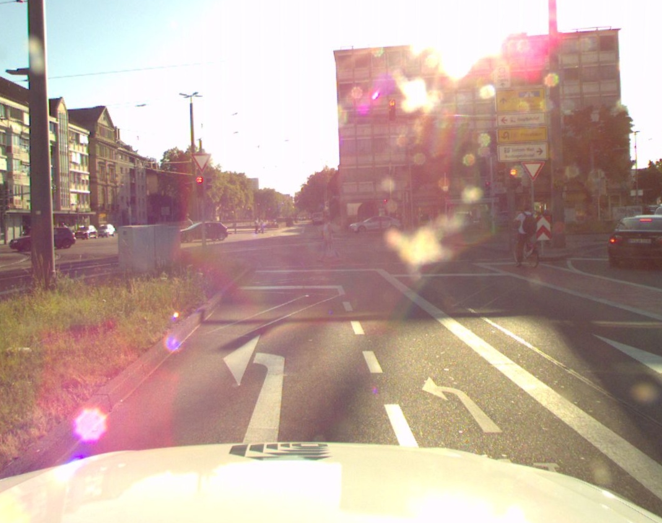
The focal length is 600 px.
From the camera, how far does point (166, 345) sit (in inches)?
266

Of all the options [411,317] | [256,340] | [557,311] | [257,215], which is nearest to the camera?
[256,340]

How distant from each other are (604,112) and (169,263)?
54.2 meters

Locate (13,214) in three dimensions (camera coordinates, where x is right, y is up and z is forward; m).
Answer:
(-36.62, 5.29, 65.38)

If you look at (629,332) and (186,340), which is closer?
(186,340)

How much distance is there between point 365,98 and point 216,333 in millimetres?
60163

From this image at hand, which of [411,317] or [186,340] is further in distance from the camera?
[411,317]

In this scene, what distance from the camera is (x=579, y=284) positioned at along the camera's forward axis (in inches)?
531

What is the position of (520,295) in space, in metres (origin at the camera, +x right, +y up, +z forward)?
(3.46, -0.59, 11.71)

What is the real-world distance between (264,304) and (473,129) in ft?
191

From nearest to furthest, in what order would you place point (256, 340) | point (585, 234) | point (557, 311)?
point (256, 340)
point (557, 311)
point (585, 234)

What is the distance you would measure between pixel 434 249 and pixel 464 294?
48.1 feet

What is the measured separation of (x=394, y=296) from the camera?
38.2ft

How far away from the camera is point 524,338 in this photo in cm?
779

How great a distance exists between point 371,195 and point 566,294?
179 feet

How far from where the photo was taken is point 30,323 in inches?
330

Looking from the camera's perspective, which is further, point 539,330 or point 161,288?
point 161,288

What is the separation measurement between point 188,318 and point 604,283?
31.1ft

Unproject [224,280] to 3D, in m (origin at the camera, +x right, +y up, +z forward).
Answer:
(-2.50, -0.41, 13.61)

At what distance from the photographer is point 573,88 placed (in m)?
64.0

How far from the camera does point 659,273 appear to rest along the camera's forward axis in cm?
1562

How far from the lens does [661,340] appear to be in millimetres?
7717

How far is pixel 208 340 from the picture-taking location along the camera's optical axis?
7515 millimetres
